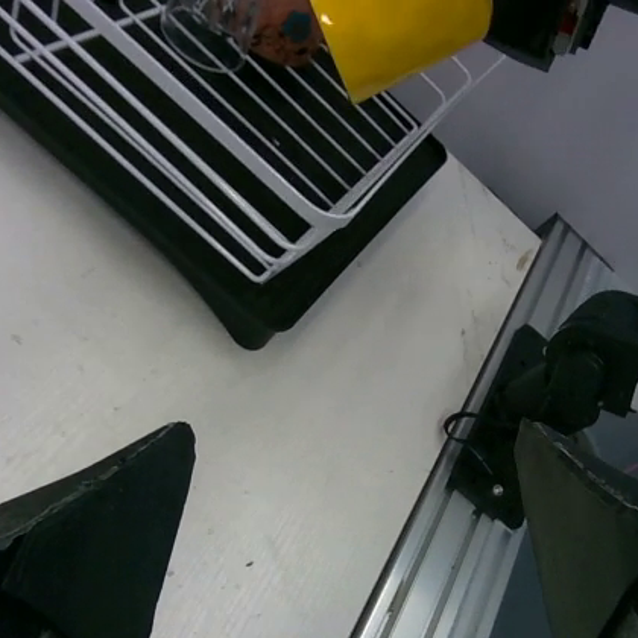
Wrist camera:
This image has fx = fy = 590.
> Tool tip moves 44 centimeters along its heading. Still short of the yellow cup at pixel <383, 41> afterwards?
No.
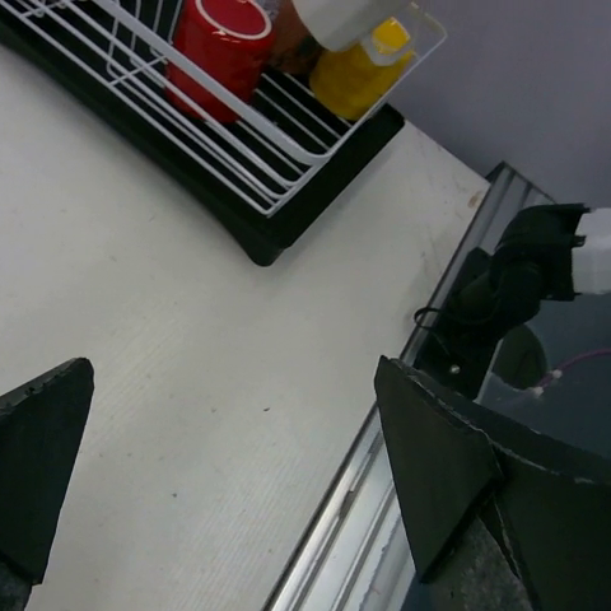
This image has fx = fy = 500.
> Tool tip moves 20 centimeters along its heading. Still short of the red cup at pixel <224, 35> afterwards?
Yes.
